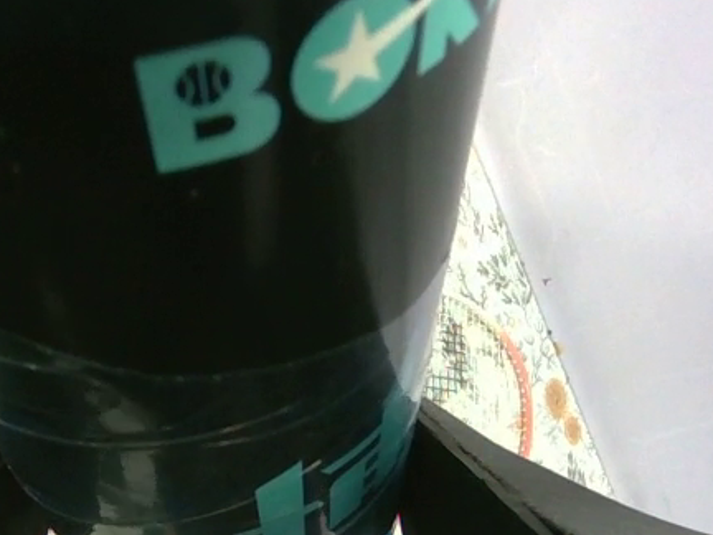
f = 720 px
**Question:** Am I right that the surface at (443, 329) is closer to the camera than the surface at (157, 426), or not? Reply YES or NO.
**Answer:** NO.

**Question:** Depth to the surface at (522, 2), please.
**Answer:** Looking through the camera, the surface at (522, 2) is about 66 centimeters away.

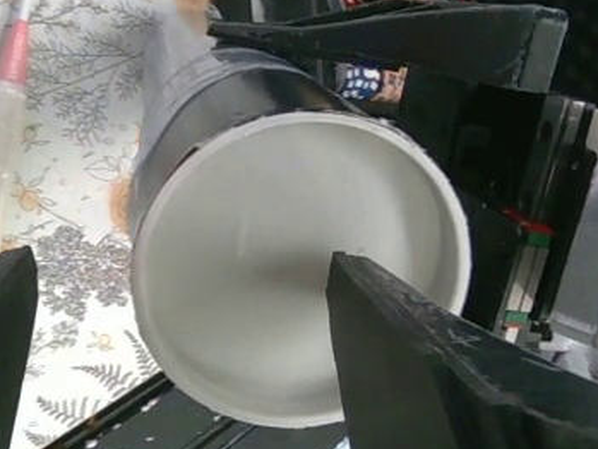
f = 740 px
**Question:** Am I right that the surface at (360, 101) is closer to the camera than the surface at (345, 266), or not? Reply YES or NO.
**Answer:** NO.

**Question:** Depth to the surface at (2, 341), please.
**Answer:** Looking through the camera, the surface at (2, 341) is about 12 centimeters away.

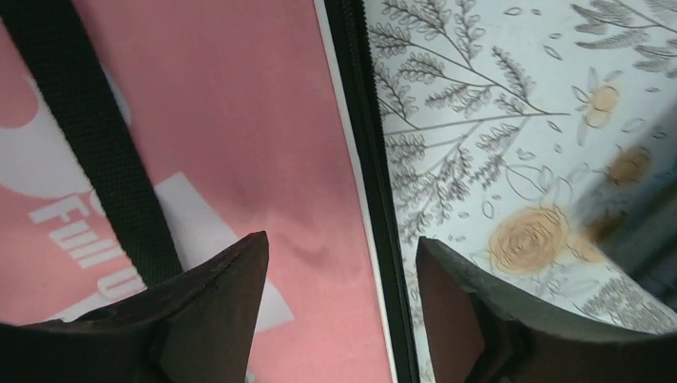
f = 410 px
**Question:** Am I right that the surface at (231, 119) is closer to the camera than the surface at (435, 292), or not? Reply YES or NO.
**Answer:** NO.

**Question:** Depth to the surface at (287, 143), please.
**Answer:** Looking through the camera, the surface at (287, 143) is about 15 centimeters away.

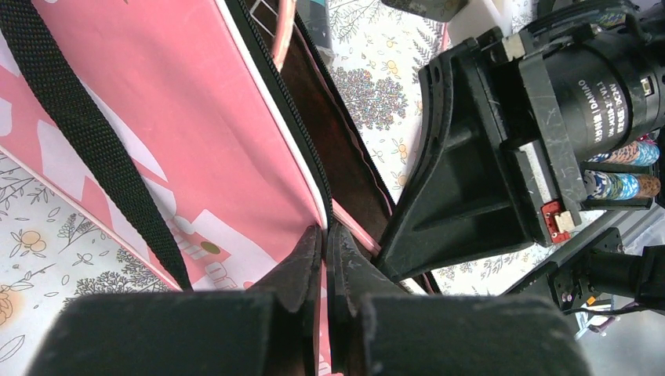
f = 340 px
**Question:** Am I right that the surface at (347, 99) is closer to the camera than the surface at (585, 175), or not? Reply YES or NO.
**Answer:** YES.

**Question:** Depth to the surface at (474, 101), please.
**Answer:** Looking through the camera, the surface at (474, 101) is about 15 centimeters away.

